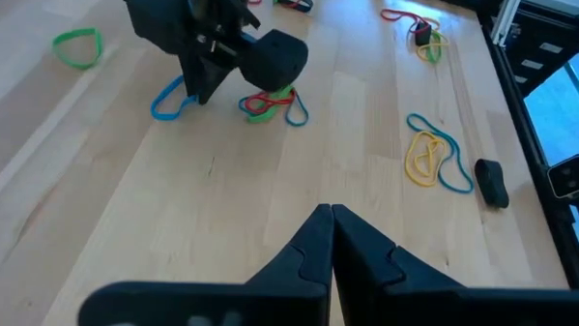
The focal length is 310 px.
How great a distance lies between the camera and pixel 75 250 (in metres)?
0.250

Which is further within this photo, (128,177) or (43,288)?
(128,177)

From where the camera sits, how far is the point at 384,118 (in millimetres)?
407

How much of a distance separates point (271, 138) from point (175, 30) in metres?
0.148

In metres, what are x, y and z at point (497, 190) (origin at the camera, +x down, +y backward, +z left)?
(0.031, -0.358, -0.241)

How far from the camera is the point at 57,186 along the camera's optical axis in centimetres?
27.4

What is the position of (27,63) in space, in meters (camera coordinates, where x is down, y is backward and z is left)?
(-0.108, -0.338, 0.284)

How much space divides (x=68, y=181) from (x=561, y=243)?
522 millimetres

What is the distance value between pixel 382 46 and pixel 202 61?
0.317 meters

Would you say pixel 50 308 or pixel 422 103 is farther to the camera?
pixel 422 103

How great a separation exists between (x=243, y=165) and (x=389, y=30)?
1.225ft

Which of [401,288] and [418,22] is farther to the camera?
[418,22]

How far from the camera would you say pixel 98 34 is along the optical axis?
38.2 cm

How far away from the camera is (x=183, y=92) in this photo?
361mm

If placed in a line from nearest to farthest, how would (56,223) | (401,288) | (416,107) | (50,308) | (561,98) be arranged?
(401,288) → (50,308) → (56,223) → (416,107) → (561,98)

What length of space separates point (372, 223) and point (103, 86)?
0.325 meters

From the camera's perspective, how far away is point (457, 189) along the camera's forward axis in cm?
36.7

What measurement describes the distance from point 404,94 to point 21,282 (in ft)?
1.502

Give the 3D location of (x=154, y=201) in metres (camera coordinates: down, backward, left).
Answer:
(0.035, -0.285, 0.123)

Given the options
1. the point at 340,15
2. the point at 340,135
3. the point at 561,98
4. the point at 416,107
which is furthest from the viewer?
the point at 561,98

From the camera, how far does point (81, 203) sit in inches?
10.65

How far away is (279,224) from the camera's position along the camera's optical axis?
0.298m

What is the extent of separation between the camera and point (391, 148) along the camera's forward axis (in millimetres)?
381
